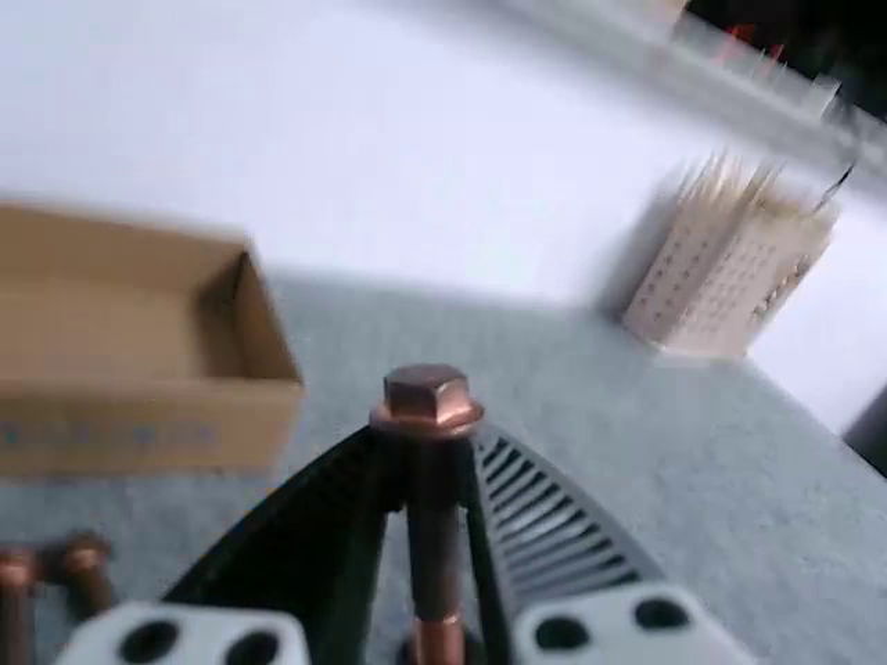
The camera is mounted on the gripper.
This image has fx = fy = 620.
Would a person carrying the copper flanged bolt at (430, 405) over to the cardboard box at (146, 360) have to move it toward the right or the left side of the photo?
left

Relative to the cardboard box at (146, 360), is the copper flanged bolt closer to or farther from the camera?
closer

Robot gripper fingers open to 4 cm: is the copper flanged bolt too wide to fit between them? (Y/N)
N

